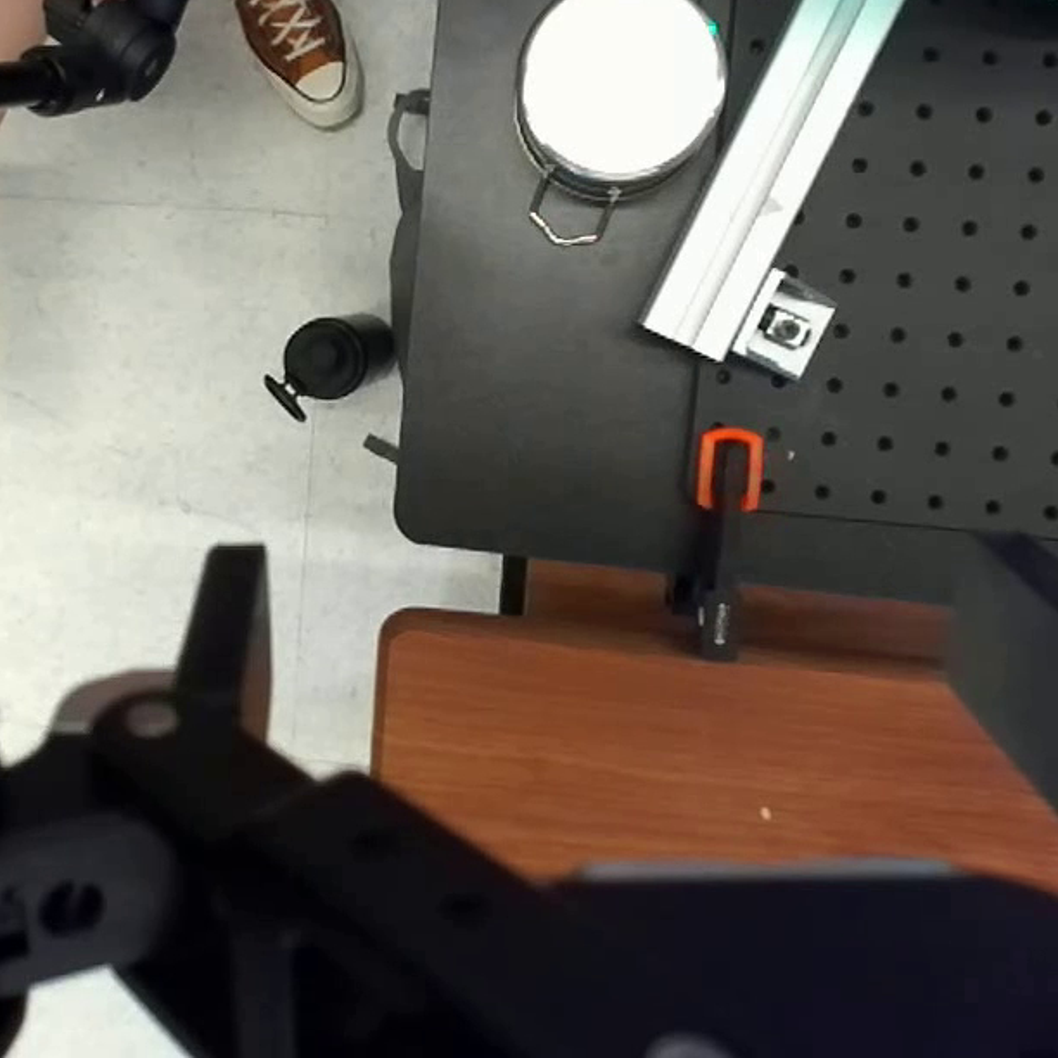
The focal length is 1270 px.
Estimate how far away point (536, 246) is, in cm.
62.8
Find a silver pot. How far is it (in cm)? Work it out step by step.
Pixel: (624, 66)
Edges: (517, 109), (724, 82)
Size in the image = √((724 - 517)² + (109 - 82)²) = 209 px
Actual size ≈ 8.5 cm
Distance from the camera = focal length · actual size / size in the image = 1270 · 8.5 / 209 = 51.7 cm
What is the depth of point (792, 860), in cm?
62.5
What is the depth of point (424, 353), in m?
0.64
